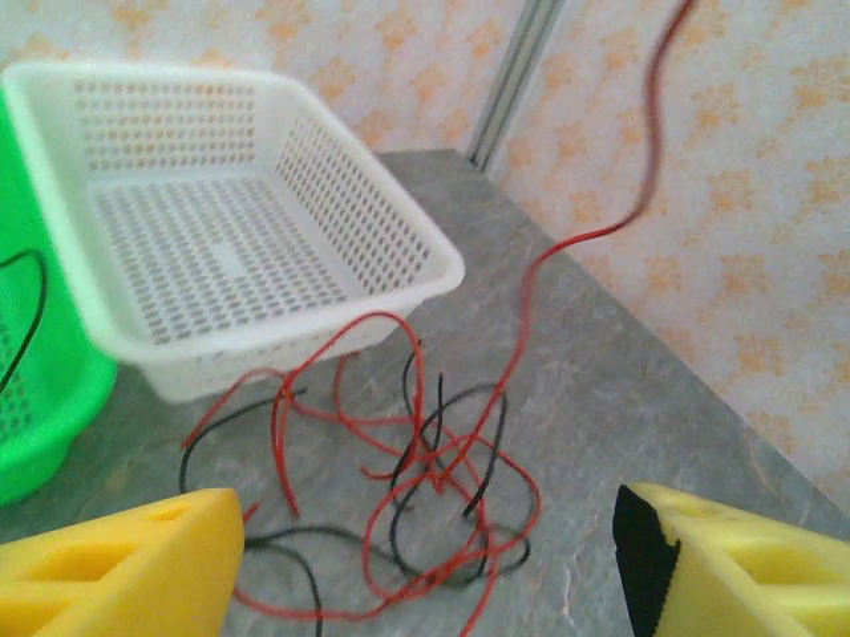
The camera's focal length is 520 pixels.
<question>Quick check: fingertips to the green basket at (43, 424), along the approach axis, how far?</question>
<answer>The forward distance from the fingertips along the gripper's axis to the green basket at (43, 424) is 12.6 cm.</answer>
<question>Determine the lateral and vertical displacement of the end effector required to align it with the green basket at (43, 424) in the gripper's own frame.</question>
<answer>The sideways and vertical offset from the gripper's axis to the green basket at (43, 424) is 18.0 cm left and 7.8 cm down.</answer>
